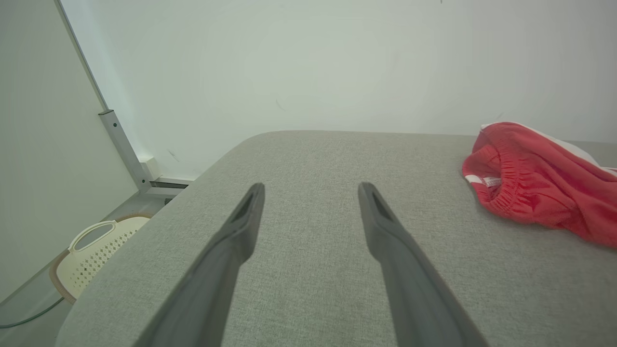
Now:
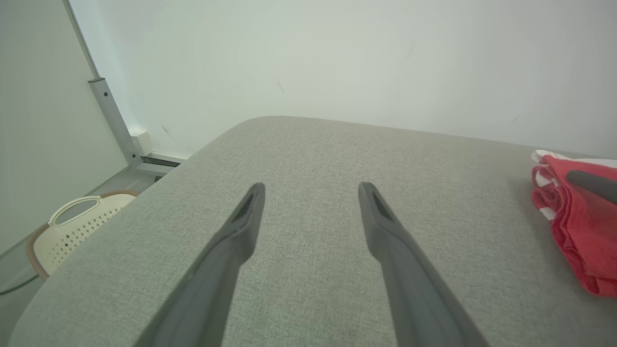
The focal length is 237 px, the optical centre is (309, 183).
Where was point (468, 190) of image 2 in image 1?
[454, 180]
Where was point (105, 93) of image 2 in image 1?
[114, 124]
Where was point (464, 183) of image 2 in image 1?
[451, 174]
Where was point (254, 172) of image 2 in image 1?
[262, 181]
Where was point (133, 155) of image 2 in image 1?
[142, 180]
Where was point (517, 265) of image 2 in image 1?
[501, 238]
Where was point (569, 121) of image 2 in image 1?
[550, 111]
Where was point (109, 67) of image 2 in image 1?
[117, 97]
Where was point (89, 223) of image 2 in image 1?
[106, 247]
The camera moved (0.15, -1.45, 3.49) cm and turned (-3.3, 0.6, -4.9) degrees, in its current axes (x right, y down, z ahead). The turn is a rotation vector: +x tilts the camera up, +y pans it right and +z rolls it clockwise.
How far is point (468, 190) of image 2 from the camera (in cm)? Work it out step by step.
Same point in image 1: (454, 180)
Lens distortion: small
With the camera's turn undone = (454, 180) rotated by (3.3, -0.6, 4.9) degrees = (451, 179)
Shift in x = 451 - 468 = -17 px
Pixels from centre = 451 - 309 = 142 px
Depth = (focal length * move right - pixels from centre * move ahead) / shift = (237 * 0.15 - 142 * 3.49) / (-17) = (35.55 - 495.58) / (-17) = -460.03 / (-17) = 27.1 cm
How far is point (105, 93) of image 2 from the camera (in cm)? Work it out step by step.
Same point in image 1: (114, 124)
Lens distortion: too large to triangulate
Depth: about 74.1 cm
